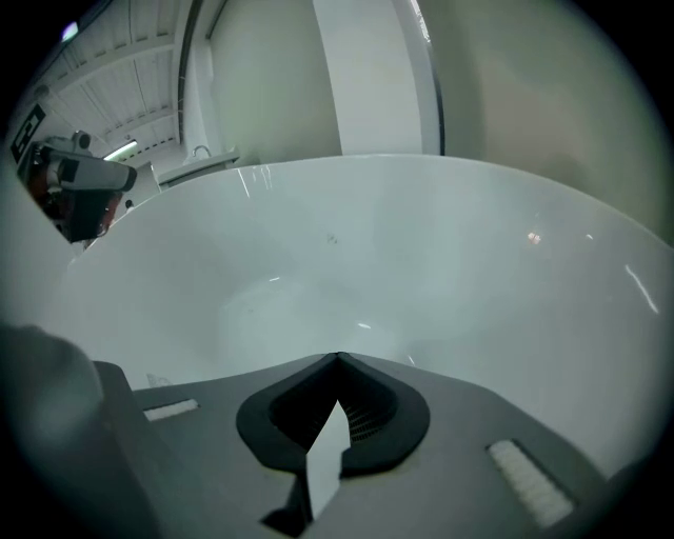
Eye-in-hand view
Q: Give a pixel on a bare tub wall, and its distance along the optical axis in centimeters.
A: (442, 263), 26cm
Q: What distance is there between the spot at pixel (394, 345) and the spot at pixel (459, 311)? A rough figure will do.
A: 18cm
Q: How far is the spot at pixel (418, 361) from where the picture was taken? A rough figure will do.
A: 31cm
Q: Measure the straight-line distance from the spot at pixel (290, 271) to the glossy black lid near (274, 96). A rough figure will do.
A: No glossy black lid in this image
